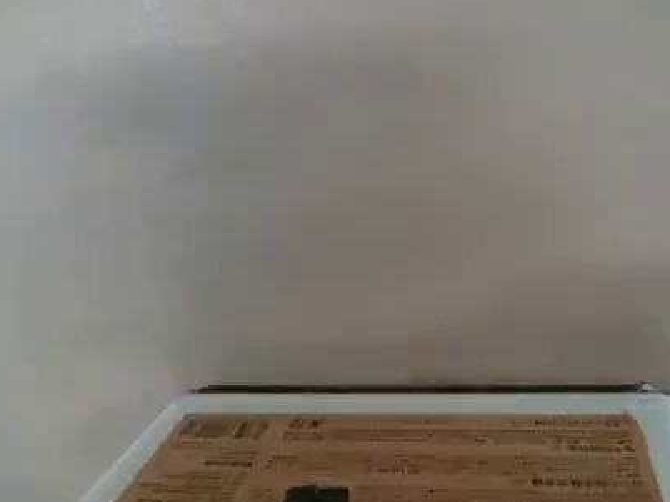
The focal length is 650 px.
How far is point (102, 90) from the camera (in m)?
0.218
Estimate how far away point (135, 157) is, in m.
0.226
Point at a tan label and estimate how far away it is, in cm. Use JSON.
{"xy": [505, 482], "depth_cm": 17.9}
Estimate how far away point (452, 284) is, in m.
0.220
